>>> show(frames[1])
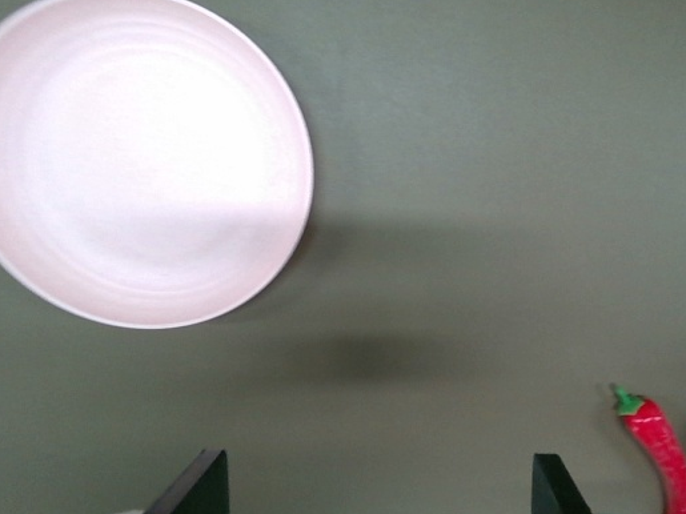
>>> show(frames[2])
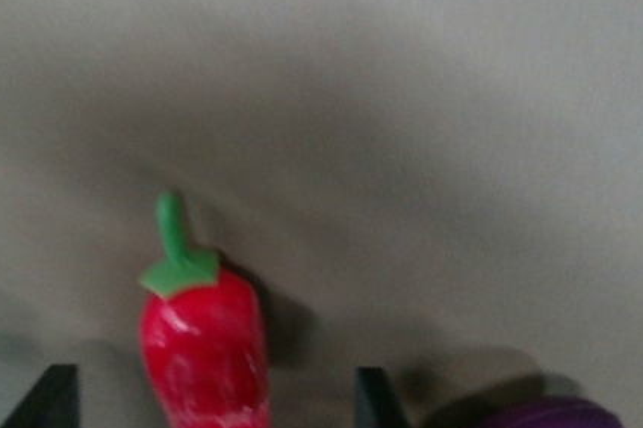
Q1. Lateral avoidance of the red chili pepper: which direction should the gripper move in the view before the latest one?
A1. left

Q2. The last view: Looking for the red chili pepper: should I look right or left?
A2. left

